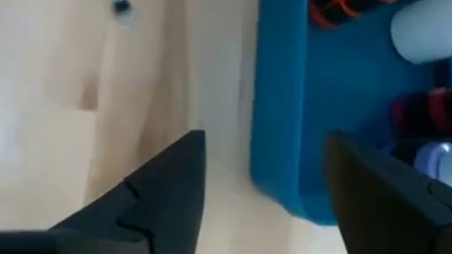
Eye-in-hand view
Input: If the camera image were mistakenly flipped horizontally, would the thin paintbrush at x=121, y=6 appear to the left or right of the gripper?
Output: right
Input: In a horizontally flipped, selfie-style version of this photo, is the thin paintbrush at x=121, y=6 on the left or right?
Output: right
